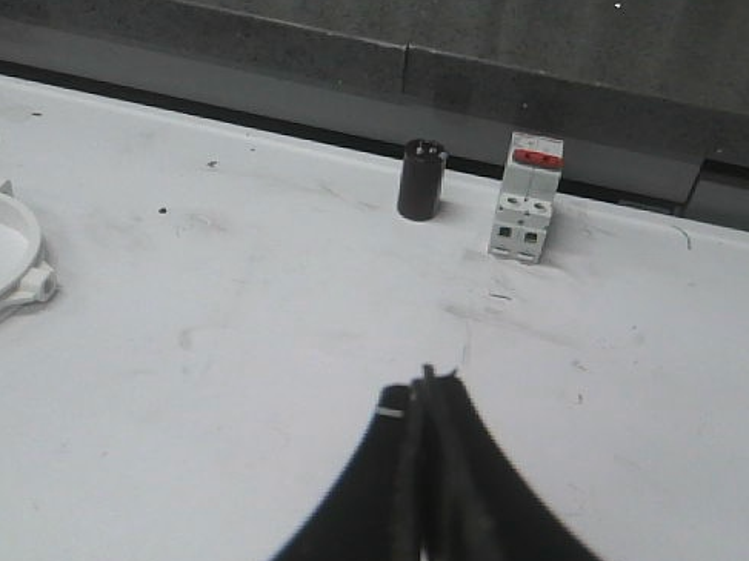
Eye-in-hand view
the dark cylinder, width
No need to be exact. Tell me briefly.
roughly 28 mm
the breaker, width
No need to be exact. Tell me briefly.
roughly 35 mm
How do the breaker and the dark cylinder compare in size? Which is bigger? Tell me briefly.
The breaker, I'd say.
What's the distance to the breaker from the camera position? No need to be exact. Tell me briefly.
About 485 mm.
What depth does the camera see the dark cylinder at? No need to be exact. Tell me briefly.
514 mm from the camera.
